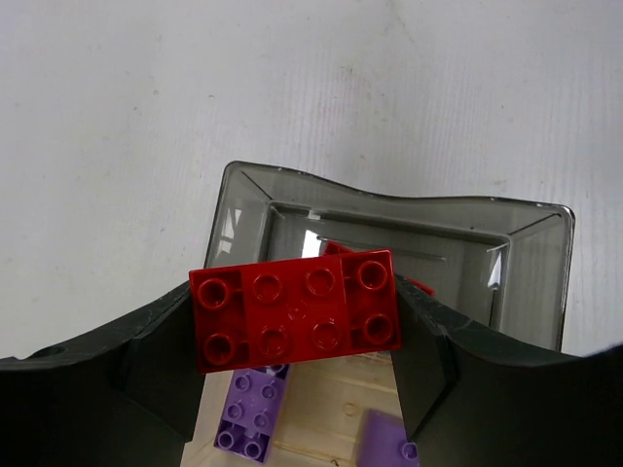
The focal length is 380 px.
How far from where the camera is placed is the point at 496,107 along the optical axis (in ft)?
0.770

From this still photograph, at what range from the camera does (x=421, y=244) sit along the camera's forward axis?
0.754 ft

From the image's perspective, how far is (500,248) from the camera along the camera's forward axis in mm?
222

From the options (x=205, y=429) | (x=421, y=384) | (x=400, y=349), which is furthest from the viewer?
(x=205, y=429)

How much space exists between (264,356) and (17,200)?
10.64 inches

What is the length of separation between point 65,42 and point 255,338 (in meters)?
0.308

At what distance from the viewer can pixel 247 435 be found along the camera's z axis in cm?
20.7

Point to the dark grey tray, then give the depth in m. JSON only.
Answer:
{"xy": [531, 255], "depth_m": 0.198}

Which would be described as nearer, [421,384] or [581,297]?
[421,384]

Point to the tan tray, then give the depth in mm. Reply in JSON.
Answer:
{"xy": [331, 405], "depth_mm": 225}

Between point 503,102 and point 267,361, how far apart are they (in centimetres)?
21.5

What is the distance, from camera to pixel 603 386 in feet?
0.131

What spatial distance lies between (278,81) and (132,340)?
219 mm

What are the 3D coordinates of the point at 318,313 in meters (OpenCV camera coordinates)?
(0.001, 0.023, 0.118)

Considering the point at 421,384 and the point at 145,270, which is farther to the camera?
the point at 145,270

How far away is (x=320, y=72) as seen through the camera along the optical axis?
0.256m

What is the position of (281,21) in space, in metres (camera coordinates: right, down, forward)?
(-0.023, -0.152, 0.265)

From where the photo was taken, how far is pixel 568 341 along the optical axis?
0.210 meters

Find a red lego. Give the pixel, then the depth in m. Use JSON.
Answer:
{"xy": [295, 308], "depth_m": 0.117}

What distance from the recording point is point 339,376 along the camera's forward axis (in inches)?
8.92
